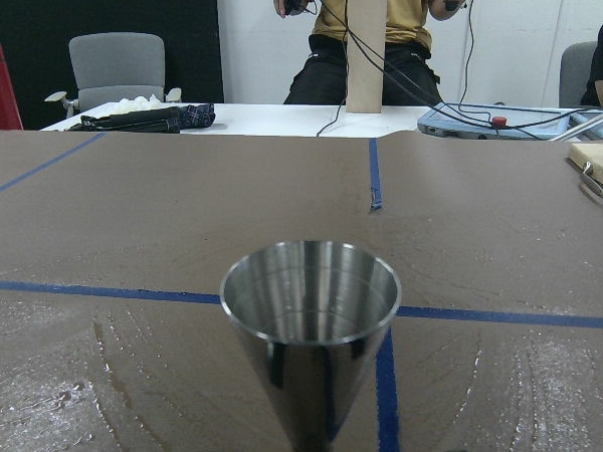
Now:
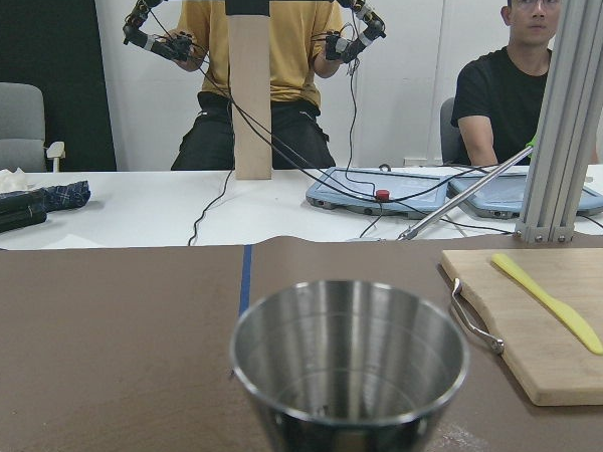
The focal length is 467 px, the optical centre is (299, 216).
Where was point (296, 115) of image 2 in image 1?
[407, 56]
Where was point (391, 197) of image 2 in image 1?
[508, 124]
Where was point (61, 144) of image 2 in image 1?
[179, 90]
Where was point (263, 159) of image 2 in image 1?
[374, 92]
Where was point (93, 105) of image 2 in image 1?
[208, 55]
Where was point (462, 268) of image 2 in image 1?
[594, 155]
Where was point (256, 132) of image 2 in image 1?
[370, 60]
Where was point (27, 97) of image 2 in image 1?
[151, 47]
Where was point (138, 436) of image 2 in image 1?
[296, 238]
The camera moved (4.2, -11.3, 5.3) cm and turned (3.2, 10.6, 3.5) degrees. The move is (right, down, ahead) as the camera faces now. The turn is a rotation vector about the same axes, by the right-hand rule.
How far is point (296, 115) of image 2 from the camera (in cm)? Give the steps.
Match in image 1: (407, 56)
Lens distortion: small
With the camera's turn undone = (407, 56) rotated by (-3.2, -10.6, -3.5) degrees = (309, 85)
Parallax in y = 85 - 115 = -30 px
Pixels from centre = 85 - 216 = -131 px
Depth = (focal length * move down - pixels from centre * move ahead) / parallax = (467 * (-11.3) - (-131) * 5.3) / (-30) = (-5277.1 - (-694.3)) / (-30) = -4582.8 / (-30) = 152.8 cm
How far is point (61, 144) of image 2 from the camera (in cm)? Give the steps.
Match in image 1: (179, 90)
Lens distortion: small
With the camera's turn undone = (179, 90) rotated by (-3.2, -10.6, -3.5) degrees = (76, 121)
Parallax in y = 121 - 144 = -23 px
Pixels from centre = 121 - 216 = -95 px
Depth = (focal length * move down - pixels from centre * move ahead) / parallax = (467 * (-11.3) - (-95) * 5.3) / (-23) = (-5277.1 - (-503.5)) / (-23) = -4773.6 / (-23) = 207.5 cm
